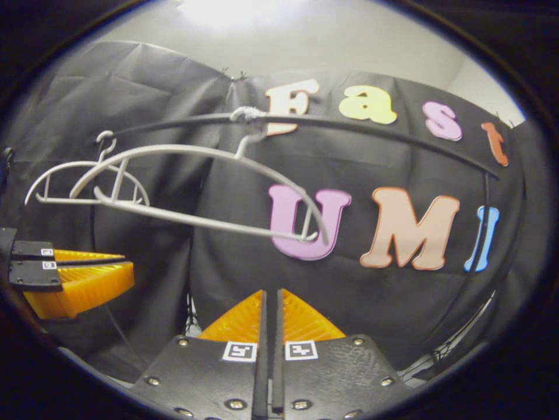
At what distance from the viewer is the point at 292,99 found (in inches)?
28.02

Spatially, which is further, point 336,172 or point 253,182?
point 253,182

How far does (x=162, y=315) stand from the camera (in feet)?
1.89

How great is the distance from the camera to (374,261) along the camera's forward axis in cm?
54.6

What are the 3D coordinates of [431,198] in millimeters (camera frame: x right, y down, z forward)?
(534, -49, 492)

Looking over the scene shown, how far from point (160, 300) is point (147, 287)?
0.288 ft

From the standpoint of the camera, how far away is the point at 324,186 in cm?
62.9

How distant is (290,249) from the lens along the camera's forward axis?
2.136 feet

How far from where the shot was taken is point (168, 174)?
2.009ft

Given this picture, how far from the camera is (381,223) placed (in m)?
0.54

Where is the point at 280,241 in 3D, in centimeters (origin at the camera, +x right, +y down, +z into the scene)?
(0.6, 13.1, 66.8)

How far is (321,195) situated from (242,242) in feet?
1.18

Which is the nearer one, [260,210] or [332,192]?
[332,192]

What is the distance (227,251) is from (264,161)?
442 millimetres

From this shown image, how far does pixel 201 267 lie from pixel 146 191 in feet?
1.43

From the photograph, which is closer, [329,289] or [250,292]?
[329,289]

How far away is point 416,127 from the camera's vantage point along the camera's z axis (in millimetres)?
523

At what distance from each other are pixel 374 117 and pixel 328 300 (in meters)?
0.80

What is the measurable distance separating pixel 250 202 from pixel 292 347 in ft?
2.31

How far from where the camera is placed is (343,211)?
23.63 inches

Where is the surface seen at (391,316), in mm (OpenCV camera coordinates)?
(416, 436, 487)
